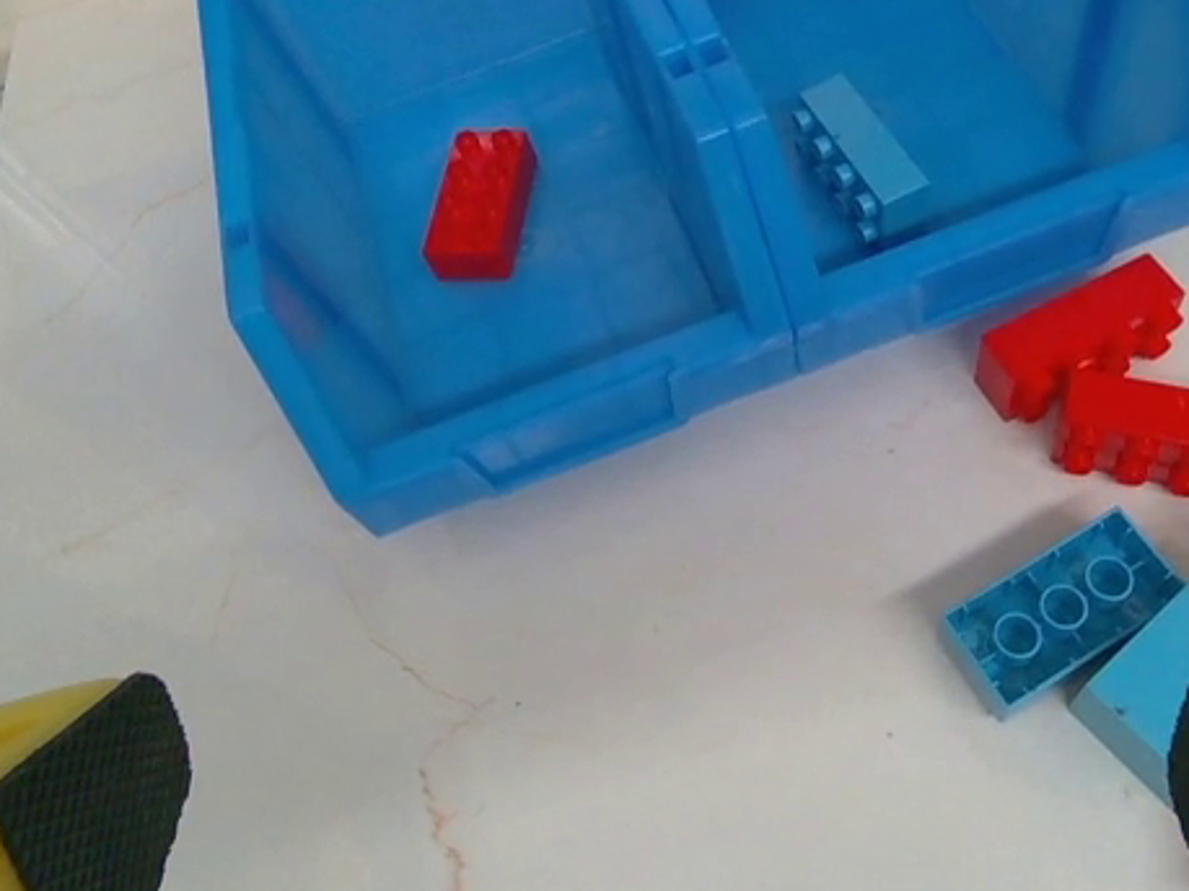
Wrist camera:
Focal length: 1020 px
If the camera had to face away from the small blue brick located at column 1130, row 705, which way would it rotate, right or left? left
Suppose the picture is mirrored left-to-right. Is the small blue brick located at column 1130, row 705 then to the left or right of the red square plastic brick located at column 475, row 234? left
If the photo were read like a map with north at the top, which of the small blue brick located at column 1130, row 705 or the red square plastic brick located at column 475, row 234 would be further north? the red square plastic brick
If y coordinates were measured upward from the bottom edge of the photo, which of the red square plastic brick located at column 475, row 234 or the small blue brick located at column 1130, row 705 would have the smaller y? the small blue brick
